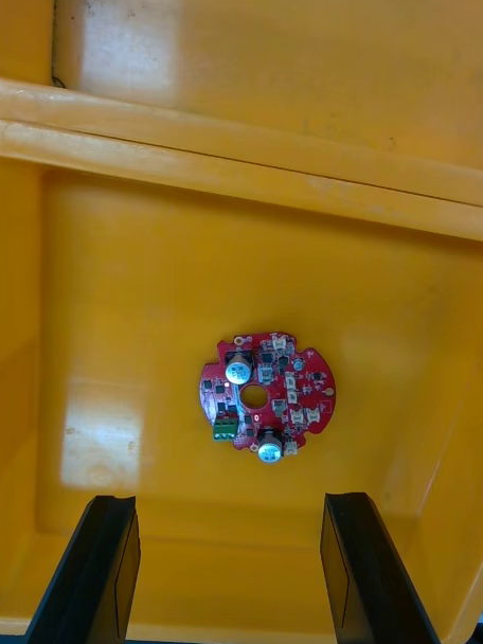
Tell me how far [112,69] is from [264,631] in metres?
0.370

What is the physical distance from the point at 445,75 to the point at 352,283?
0.128 metres

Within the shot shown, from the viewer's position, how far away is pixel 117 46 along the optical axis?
0.706 ft

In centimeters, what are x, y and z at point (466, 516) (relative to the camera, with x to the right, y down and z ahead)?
(15.8, 13.7, 29.5)

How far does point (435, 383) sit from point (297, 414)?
0.105 metres

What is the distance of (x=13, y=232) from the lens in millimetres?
220

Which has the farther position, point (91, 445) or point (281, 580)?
point (281, 580)

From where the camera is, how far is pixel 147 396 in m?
0.288

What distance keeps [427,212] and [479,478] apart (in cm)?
19.9

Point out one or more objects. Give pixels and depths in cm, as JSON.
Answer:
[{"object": "board", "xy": [267, 392], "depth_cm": 28.1}]

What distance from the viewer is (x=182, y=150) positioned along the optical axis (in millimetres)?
176

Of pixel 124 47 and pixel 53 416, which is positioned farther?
pixel 53 416

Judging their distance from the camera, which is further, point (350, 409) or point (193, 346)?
point (350, 409)

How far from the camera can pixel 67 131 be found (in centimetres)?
17.2

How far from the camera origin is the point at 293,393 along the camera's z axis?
0.909 ft

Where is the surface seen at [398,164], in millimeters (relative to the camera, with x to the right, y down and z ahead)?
(70, -70, 184)

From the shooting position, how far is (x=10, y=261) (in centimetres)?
22.2

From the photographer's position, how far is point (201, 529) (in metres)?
0.333
